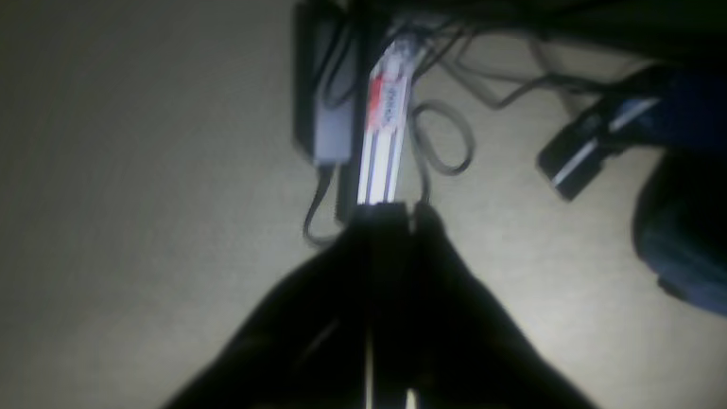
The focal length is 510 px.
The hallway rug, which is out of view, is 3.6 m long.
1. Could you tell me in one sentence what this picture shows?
A dim, blurry view of a pale surface with a dark gripper at the bottom, a long white item with a red patch, some dark cables and boxy objects, and dark blue items on the right.
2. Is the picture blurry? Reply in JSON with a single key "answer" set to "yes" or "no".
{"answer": "yes"}
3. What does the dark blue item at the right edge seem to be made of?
It seems to be made of fabric.
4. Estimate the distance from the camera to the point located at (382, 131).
From where the picture was taken, the point located at (382, 131) is about 78.1 cm away.
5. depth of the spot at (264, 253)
From the viewpoint of this photo, the spot at (264, 253) is 85.9 cm away.
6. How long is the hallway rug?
3.6 m long
